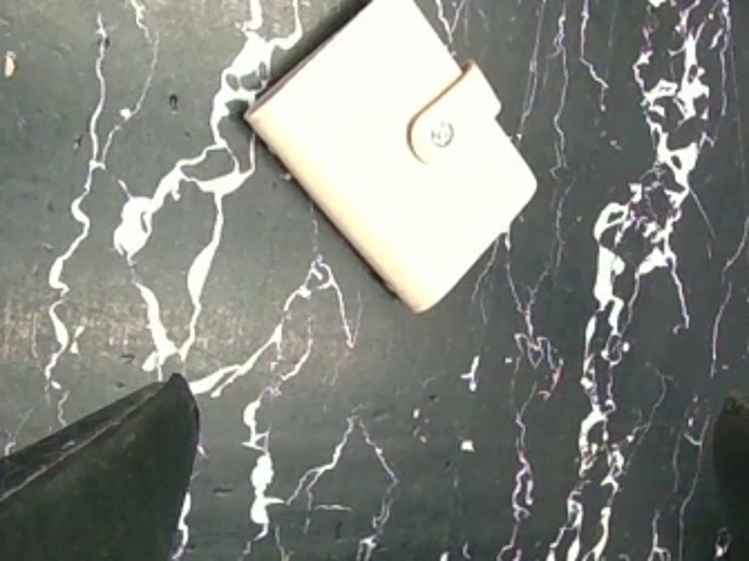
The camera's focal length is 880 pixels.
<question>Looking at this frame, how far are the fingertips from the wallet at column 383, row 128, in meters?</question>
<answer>Roughly 0.191 meters.</answer>
